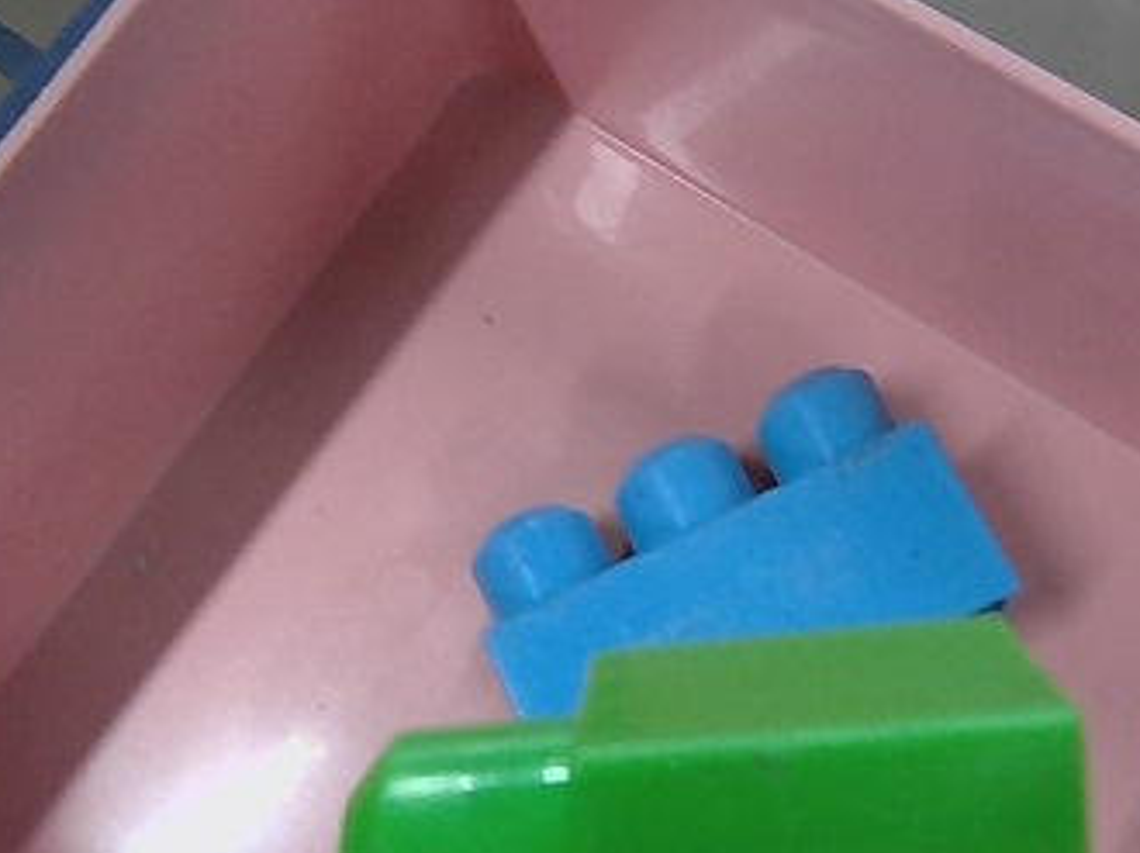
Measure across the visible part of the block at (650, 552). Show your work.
Actual size ≈ 9.4 cm
Edges: (484, 594), (957, 477)
Apparent size = √((957 - 484)² + (594 - 477)²) = 487 px
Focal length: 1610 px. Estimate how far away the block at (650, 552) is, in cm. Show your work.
Depth = focal length × actual size / apparent size = 1610 × 9.4 / 487 = 31.1 cm
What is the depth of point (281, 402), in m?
0.363
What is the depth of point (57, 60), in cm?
40.0
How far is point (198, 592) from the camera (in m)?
0.355
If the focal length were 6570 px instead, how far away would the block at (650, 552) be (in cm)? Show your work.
Depth = focal length × actual size / apparent size = 6570 × 9.4 / 487 = 126.8 cm
